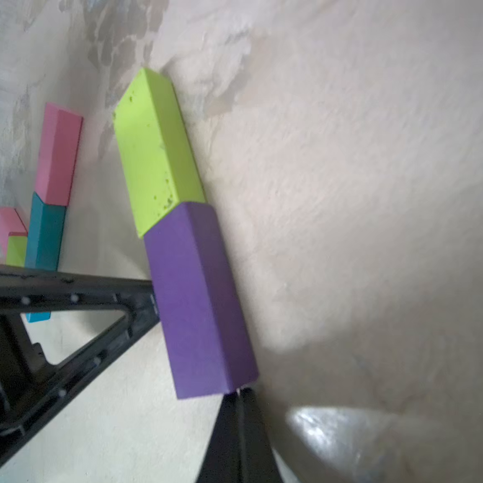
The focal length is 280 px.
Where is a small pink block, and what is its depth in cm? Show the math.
Pixel: (61, 121)
Opposite edges: (39, 152), (76, 158)
Size in the image = √((76 - 39)² + (158 - 152)²) = 37 px
Physical size ≈ 2.6 cm
Depth = focal length · physical size / size in the image = 280 · 2.6 / 37 = 19.7 cm
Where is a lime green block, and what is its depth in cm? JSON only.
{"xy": [162, 176], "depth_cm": 10.6}
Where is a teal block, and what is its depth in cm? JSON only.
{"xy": [47, 215], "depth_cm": 20.2}
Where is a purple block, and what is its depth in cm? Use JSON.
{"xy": [212, 360], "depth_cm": 9.1}
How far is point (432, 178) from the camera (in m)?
0.065
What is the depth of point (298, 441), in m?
0.087
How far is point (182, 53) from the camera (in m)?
0.122
